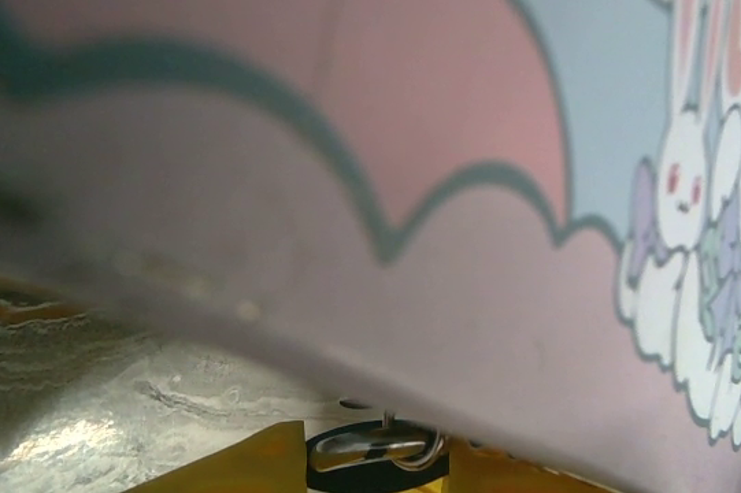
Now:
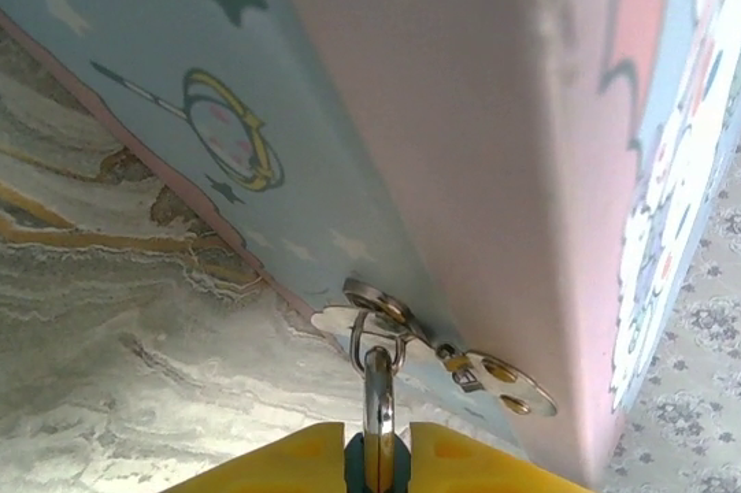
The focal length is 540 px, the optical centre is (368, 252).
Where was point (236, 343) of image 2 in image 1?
[253, 368]
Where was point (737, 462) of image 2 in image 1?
out of view
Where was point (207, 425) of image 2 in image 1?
hidden
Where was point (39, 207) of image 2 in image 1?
[30, 287]
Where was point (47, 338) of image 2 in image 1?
[64, 401]
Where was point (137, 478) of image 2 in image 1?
out of view
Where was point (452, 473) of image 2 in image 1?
moved
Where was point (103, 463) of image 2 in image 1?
out of view
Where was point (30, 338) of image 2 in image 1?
[48, 405]
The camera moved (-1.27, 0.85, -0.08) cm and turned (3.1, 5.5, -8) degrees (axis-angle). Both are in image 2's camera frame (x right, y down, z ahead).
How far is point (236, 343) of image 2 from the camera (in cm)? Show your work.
Same point in image 1: (253, 368)
Lens distortion: small
With the camera's turn undone = (253, 368) rotated by (-3.1, -5.5, 8) degrees = (178, 381)
Shift in x = 178 − 236 = -58 px
Pixels from centre = 178 − 368 = -190 px
Depth = (focal length × move right − pixels from centre × move ahead) / shift = (540 × (-1.27) − (-190) × (-0.08)) / (-58) = (-685.8 − 15.2) / (-58) = -701 / (-58) = 12.1 cm
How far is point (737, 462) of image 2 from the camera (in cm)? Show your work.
Same point in image 1: out of view, so can't triangulate
Depth by eye ≈ 58.0 cm
